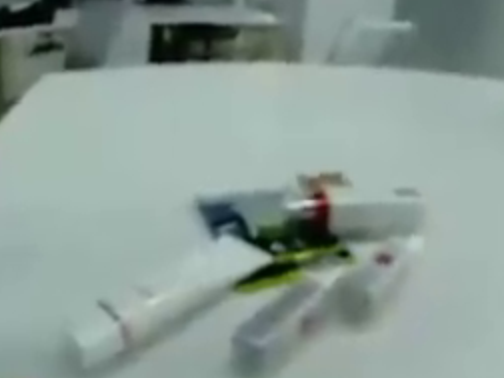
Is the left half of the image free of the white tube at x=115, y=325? no
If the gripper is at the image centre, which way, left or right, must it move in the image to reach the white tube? left
